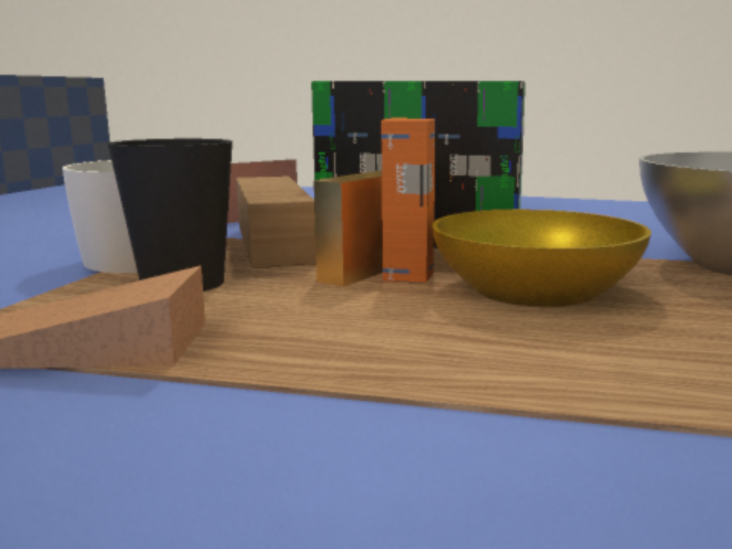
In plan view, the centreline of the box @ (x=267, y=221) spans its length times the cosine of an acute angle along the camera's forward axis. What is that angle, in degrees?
Roughly 13 degrees.
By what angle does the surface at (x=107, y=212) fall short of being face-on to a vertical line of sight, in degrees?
Roughly 86 degrees.
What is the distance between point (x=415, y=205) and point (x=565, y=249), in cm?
Roughly 12.5cm.
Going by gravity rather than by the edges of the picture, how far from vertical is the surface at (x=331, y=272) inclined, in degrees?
Roughly 0 degrees.
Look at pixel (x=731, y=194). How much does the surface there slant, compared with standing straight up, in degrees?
Roughly 15 degrees.
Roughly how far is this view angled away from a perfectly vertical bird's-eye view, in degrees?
Roughly 76 degrees.
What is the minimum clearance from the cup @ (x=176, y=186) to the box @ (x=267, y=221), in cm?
Roughly 2.6cm.
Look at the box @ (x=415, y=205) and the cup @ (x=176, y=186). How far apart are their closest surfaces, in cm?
Roughly 10.1cm.
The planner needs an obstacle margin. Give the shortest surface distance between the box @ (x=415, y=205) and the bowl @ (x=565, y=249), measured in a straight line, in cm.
Roughly 0.5cm.
